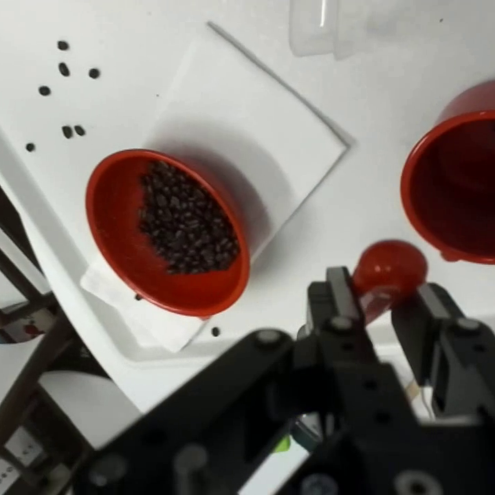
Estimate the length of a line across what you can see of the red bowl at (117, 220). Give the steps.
Physical size ≈ 15.4 cm
Edges: (100, 162), (235, 302)
Apparent size = √((235 - 100)² + (302 - 162)²) = 194 px
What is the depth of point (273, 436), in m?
0.121
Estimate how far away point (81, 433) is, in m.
1.520
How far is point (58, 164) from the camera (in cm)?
51.1
